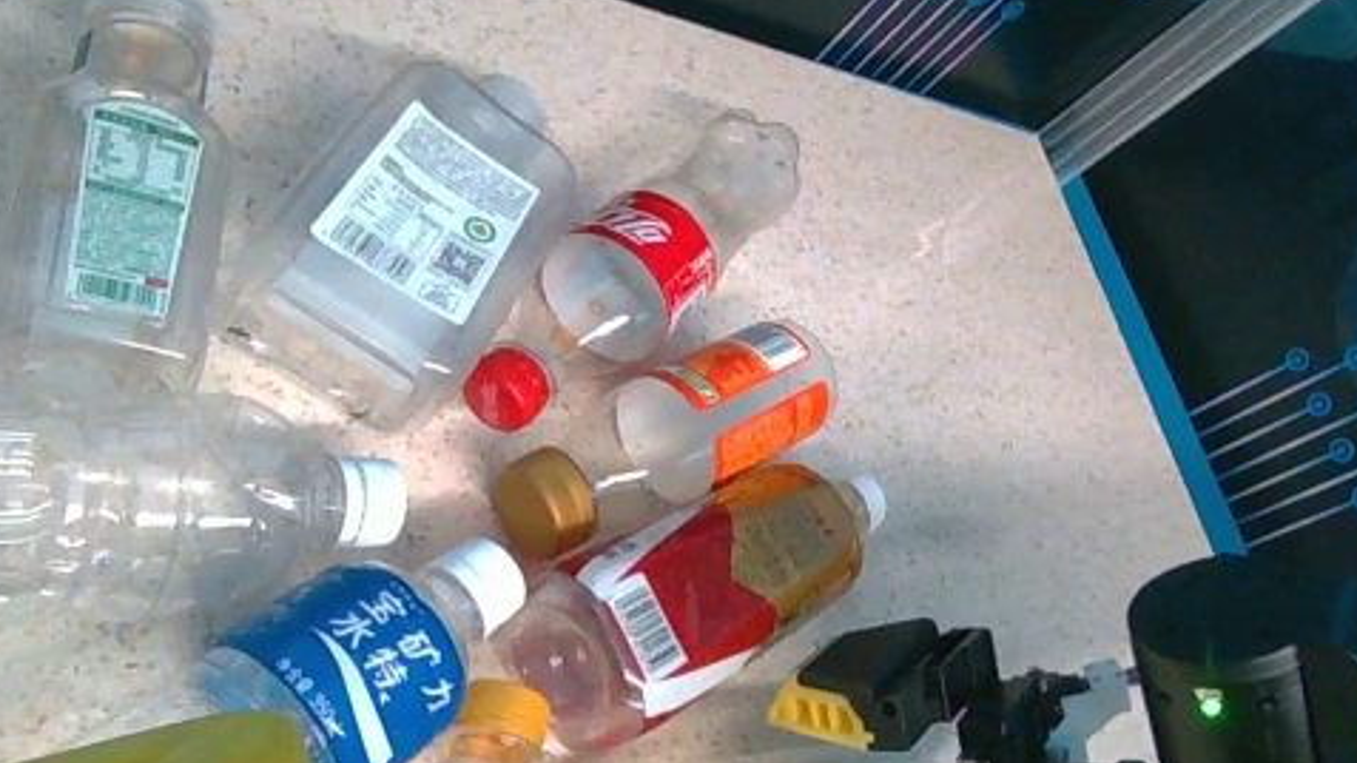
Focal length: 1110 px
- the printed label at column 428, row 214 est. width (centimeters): 5.9
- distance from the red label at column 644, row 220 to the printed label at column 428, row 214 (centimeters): 9.3
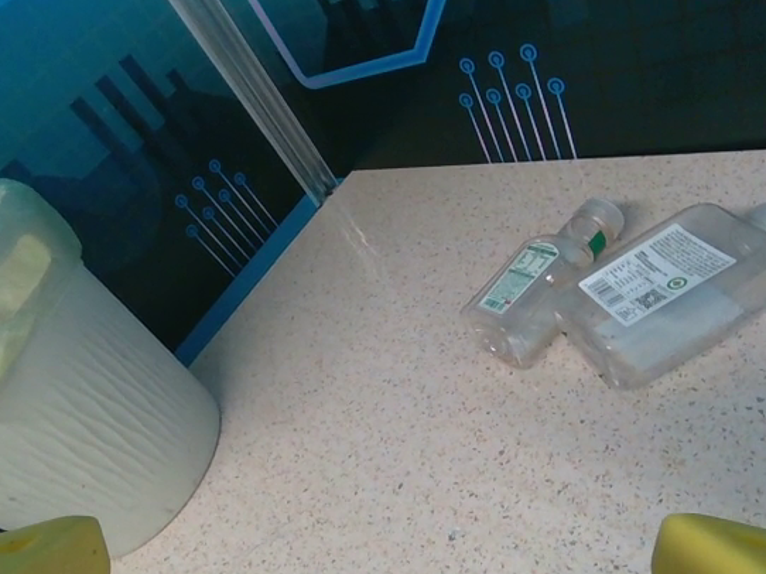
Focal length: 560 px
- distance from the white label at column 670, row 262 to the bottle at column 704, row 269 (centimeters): 2.5
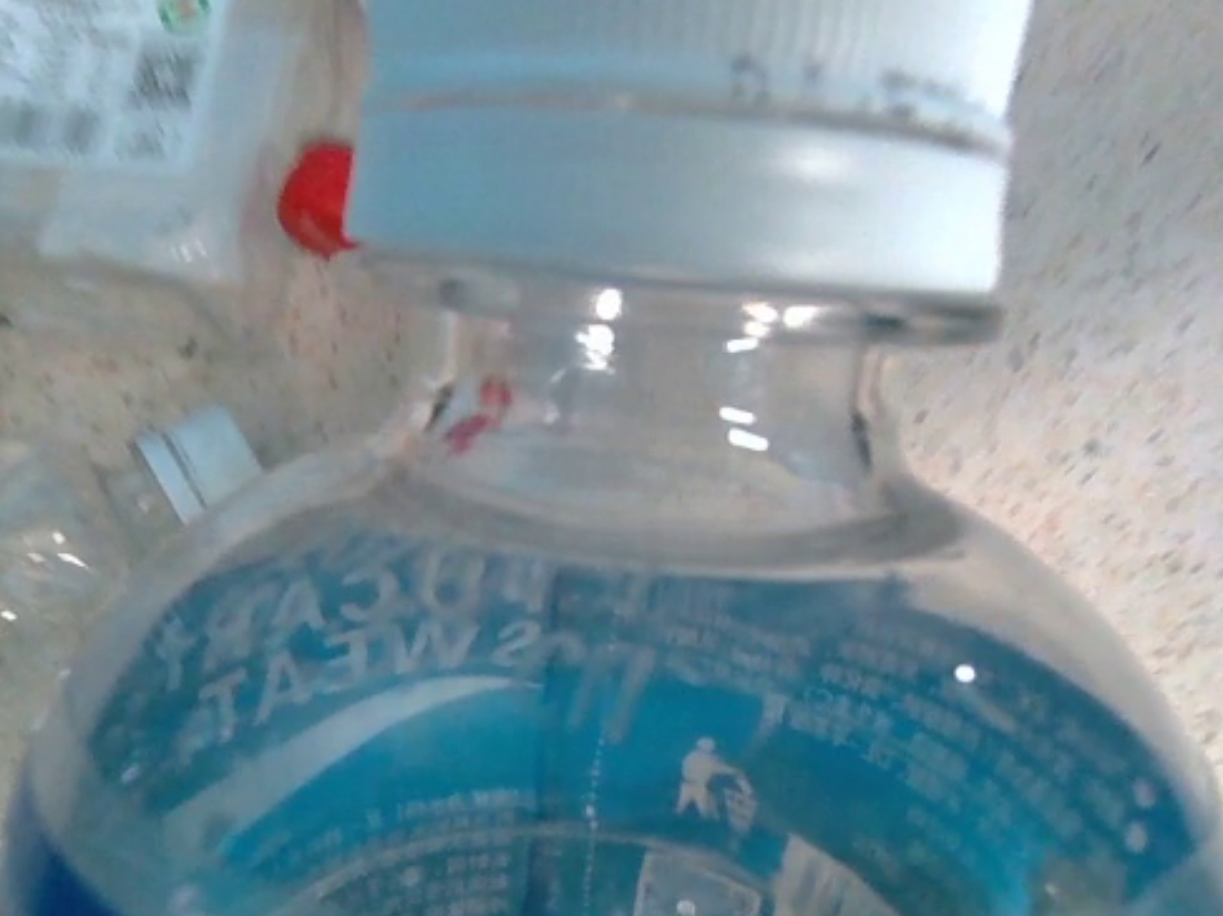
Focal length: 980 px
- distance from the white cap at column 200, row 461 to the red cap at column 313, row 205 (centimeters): 6.6
